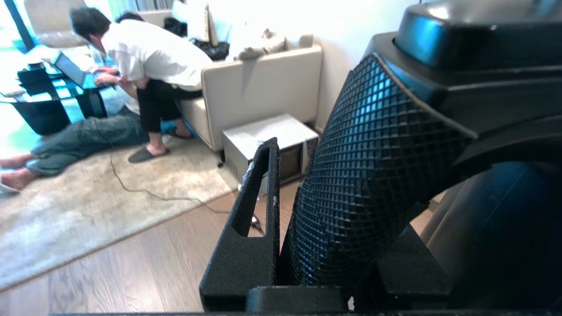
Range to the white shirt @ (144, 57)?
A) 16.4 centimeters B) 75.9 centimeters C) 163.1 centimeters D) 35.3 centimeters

C)

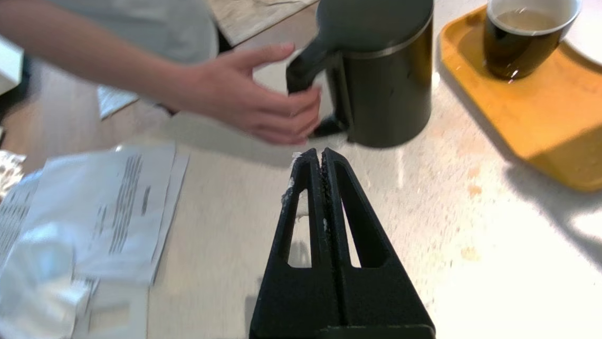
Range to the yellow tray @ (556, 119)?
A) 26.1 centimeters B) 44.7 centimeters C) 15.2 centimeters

B)

